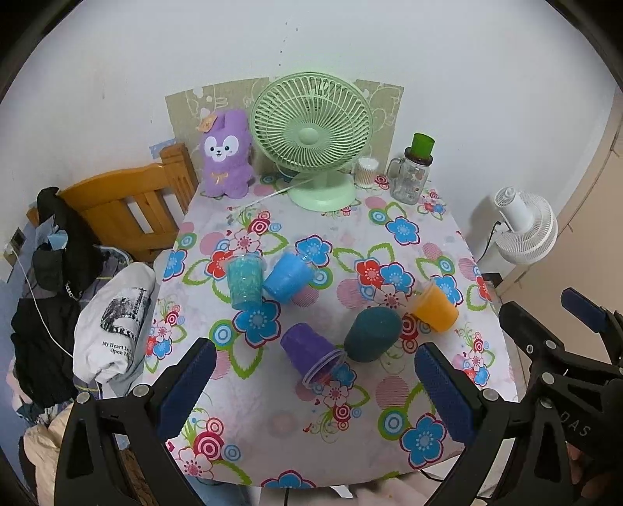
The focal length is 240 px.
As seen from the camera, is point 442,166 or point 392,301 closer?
point 392,301

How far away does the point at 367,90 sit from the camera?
1.475 feet

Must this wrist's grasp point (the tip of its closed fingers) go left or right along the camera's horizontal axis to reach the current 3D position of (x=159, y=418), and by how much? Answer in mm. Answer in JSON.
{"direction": "left", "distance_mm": 50}

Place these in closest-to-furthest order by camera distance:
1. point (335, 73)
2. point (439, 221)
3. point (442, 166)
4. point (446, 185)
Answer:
point (335, 73) → point (439, 221) → point (442, 166) → point (446, 185)

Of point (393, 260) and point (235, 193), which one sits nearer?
point (393, 260)

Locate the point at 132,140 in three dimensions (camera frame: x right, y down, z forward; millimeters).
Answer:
(-524, -376, 462)

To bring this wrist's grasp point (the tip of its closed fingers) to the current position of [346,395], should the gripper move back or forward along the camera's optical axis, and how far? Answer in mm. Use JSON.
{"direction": "forward", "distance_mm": 199}

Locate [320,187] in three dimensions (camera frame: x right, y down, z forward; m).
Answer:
(0.017, -0.207, 0.568)

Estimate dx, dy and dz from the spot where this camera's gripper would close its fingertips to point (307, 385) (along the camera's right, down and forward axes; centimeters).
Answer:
(-0.9, 12.4, 17.4)

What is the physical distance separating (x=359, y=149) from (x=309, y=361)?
14.55 inches

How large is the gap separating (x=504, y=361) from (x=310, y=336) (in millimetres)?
407

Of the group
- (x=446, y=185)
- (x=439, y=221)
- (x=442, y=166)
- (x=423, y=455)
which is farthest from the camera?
(x=446, y=185)

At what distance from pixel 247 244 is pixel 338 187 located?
0.27 m

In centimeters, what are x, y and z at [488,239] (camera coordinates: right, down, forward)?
(64.3, -11.5, 70.4)

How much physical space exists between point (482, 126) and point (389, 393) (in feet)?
2.51

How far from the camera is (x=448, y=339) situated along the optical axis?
0.38m

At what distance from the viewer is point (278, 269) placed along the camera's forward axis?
388mm

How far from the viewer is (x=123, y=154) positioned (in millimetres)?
486

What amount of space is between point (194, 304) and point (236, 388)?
176 millimetres

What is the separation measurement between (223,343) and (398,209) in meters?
0.51

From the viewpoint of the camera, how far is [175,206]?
0.68 metres

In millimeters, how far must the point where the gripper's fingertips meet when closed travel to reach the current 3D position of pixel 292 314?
280

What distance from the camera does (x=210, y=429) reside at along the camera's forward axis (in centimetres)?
28.6

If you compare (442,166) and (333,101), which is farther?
(442,166)

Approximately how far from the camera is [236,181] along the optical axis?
538mm

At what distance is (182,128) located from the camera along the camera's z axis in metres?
0.48

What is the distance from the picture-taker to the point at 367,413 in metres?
0.31
